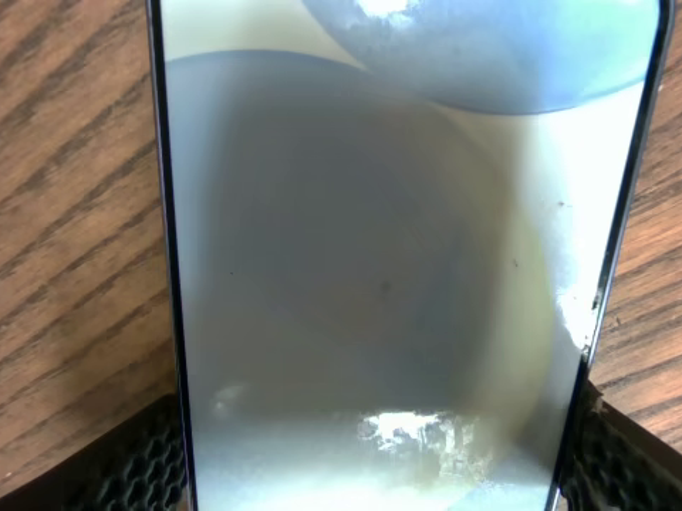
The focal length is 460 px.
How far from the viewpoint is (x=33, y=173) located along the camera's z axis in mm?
84

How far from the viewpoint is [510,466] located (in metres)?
0.089

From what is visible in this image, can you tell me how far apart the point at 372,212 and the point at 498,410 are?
4.5cm

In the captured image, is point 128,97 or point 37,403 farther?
point 37,403

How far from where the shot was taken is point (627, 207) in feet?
0.262

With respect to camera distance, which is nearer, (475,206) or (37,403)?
(475,206)

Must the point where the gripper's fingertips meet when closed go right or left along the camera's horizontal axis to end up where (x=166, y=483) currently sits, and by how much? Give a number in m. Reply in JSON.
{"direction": "left", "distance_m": 0.034}

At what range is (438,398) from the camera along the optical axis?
85 millimetres

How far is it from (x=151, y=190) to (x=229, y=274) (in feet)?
0.072

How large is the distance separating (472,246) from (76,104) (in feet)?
0.233

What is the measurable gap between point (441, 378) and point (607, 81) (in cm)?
5.5

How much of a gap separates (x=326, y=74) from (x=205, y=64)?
1.8cm

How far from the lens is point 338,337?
8.2 centimetres

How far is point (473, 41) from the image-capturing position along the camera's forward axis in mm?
66

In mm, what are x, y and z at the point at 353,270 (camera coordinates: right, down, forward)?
(2, 3, 78)

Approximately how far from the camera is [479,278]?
7.7cm

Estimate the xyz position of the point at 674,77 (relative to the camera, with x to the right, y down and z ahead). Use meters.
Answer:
(0.056, -0.030, 0.074)

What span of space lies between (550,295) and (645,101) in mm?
34

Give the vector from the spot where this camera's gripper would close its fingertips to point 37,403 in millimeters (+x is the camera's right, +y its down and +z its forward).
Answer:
(-67, -2, 4)

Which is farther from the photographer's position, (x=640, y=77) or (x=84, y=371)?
(x=84, y=371)

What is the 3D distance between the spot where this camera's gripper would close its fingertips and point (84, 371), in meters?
0.056

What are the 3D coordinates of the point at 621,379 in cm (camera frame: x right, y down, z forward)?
(5.8, 2.6, 9.3)

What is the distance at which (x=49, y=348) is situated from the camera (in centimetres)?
9.5

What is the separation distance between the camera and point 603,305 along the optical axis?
0.085 metres
